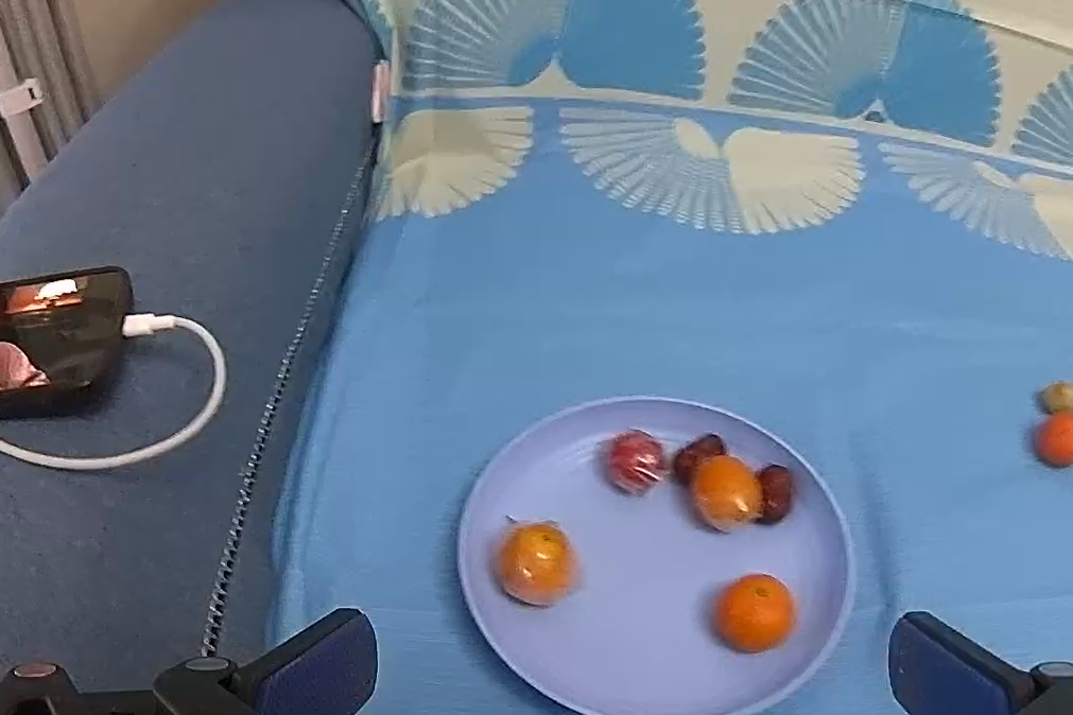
Of the lavender plate at pixel [628, 648] and the orange at pixel [753, 615], the larger object in real life is the lavender plate.
To place the orange at pixel [753, 615] at the phone, the robot would have to move it horizontally to the left in the image.
For the phone to get to the lavender plate at pixel [628, 648], it must be dragged across the image to the right.
